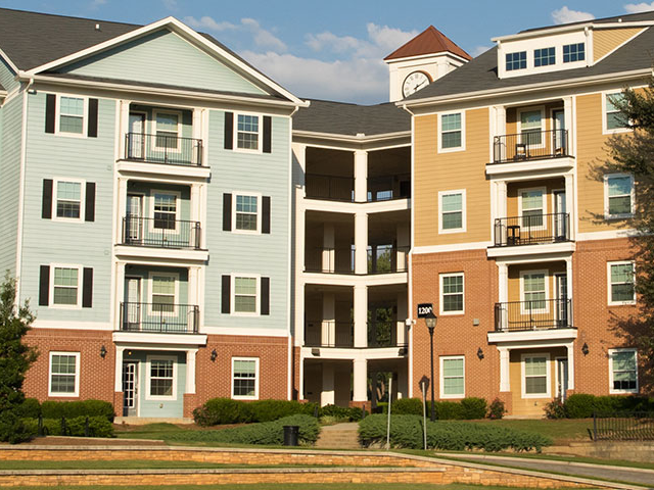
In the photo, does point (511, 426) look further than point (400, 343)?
No

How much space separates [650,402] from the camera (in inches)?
1652

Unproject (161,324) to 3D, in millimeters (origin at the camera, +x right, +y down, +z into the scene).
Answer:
(-4992, 2396, 45584)

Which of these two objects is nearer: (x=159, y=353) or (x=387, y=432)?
(x=387, y=432)

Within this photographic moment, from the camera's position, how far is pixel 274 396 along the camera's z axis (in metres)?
46.4

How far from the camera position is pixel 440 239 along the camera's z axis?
4732 centimetres

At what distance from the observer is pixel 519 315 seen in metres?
46.0

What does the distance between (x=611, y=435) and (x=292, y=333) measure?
15.0 m

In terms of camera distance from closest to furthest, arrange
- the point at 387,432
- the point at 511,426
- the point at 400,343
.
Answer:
the point at 387,432 < the point at 511,426 < the point at 400,343

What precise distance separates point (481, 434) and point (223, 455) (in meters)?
7.65

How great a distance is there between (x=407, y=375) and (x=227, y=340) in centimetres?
943

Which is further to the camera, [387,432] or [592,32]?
[592,32]

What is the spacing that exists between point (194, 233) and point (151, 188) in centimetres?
196

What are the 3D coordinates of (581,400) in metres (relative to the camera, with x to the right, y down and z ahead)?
(7.25, 4.43, 42.86)

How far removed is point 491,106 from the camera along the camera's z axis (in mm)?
46823

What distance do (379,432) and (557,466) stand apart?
5.79 metres

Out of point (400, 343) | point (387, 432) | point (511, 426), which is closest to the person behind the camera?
point (387, 432)

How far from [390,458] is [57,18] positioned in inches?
1038

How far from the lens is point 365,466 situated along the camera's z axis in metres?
27.7

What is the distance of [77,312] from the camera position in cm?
4442

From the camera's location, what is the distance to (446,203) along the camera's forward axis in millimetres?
47320

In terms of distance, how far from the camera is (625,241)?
44174 millimetres

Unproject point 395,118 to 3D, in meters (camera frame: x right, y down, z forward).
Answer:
(2.48, -4.53, 54.10)
